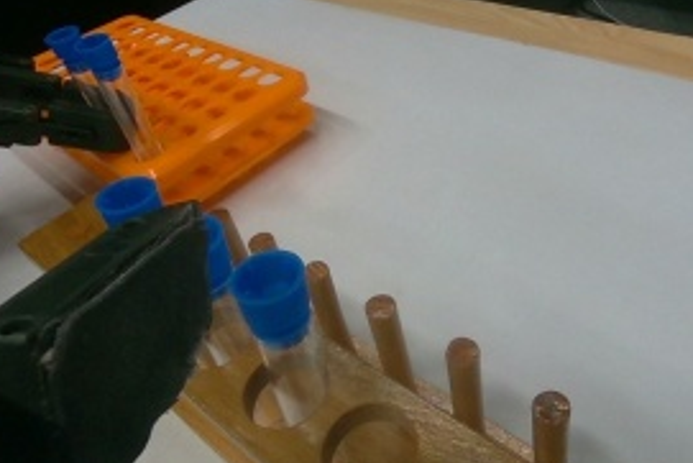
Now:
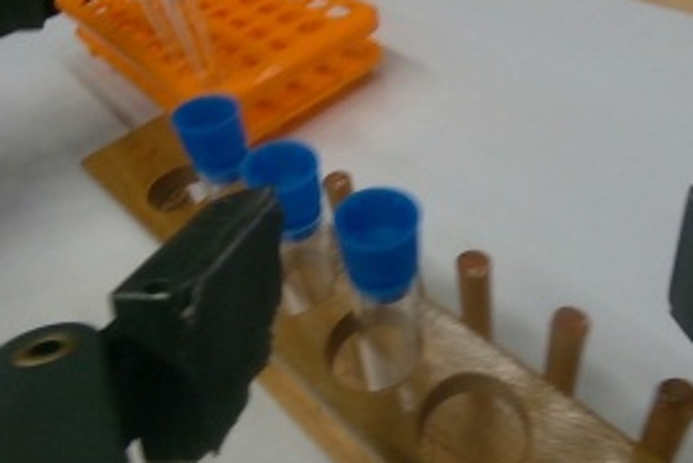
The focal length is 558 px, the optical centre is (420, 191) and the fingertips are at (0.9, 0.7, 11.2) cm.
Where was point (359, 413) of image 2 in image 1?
[271, 449]
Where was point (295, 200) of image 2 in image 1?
[211, 261]
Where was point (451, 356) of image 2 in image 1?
[353, 391]
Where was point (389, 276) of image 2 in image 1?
[282, 325]
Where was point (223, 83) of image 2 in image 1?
[160, 154]
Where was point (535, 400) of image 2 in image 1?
[424, 421]
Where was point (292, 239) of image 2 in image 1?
[207, 299]
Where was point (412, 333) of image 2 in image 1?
[317, 374]
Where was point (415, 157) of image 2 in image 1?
[347, 211]
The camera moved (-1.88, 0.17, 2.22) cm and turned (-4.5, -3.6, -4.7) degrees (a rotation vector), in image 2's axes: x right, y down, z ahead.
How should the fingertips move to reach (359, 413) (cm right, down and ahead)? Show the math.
Match in image 1: (271, 449)
Lens distortion: small
With the camera's turn undone = (271, 449) rotated by (4.5, 3.6, 4.7) degrees = (294, 383)
Shift in x = 294 − 359 = -65 px
Pixels from centre = 294 − 420 = -126 px
Depth = (focal length × move right − pixels from centre × move ahead) / shift = (558 × (-1.88) − (-126) × 2.22) / (-65) = (-1049.04 − (-279.72)) / (-65) = -769.32 / (-65) = 11.8 cm
Right of the camera = (x − centre x) × depth / focal length = (359 − 420) × 11.8 / 558 = -1.3 cm
Down from the camera = (y − centre y) × depth / focal length = (413 − 191) × 11.8 / 558 = 4.7 cm
Offset = (right, down, depth) − fingertips = (-1.3, 4.7, 11.8) − (0.9, 0.7, 11.2) = (-2.2, 4.0, 0.6) cm
Would the fingertips close on that exact spot? no
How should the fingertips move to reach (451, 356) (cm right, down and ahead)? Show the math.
Match in image 1: (353, 391)
Lens distortion: small
With the camera's turn undone = (353, 391) rotated by (4.5, 3.6, 4.7) degrees = (376, 337)
Shift in x = 376 − 451 = -75 px
Pixels from centre = 376 − 420 = -44 px
Depth = (focal length × move right − pixels from centre × move ahead) / shift = (558 × (-1.88) − (-44) × 2.22) / (-75) = (-1049.04 − (-97.68)) / (-75) = -951.36 / (-75) = 12.7 cm
Right of the camera = (x − centre x) × depth / focal length = (451 − 420) × 12.7 / 558 = 0.7 cm
Down from the camera = (y − centre y) × depth / focal length = (356 − 191) × 12.7 / 558 = 3.8 cm
Offset = (right, down, depth) − fingertips = (0.7, 3.8, 12.7) − (0.9, 0.7, 11.2) = (-0.2, 3.1, 1.5) cm
Would the fingertips close on that exact spot? no
